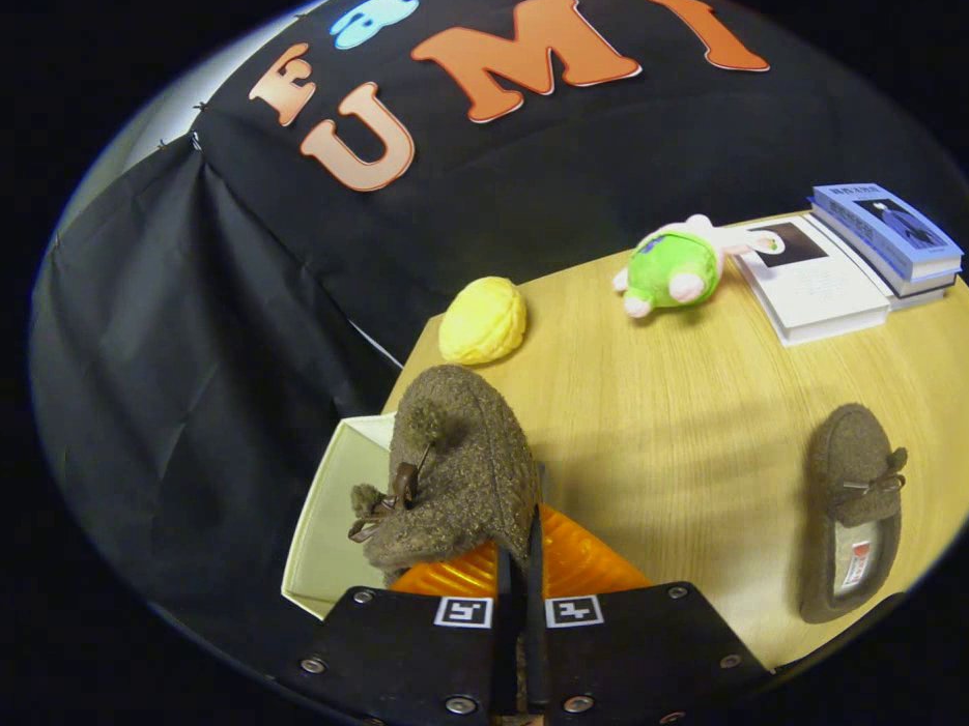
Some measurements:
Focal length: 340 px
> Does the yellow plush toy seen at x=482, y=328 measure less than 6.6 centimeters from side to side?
nope
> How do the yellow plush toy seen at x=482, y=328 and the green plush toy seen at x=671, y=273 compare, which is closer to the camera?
the green plush toy
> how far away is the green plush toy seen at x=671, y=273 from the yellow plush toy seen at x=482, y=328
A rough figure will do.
around 29 centimeters
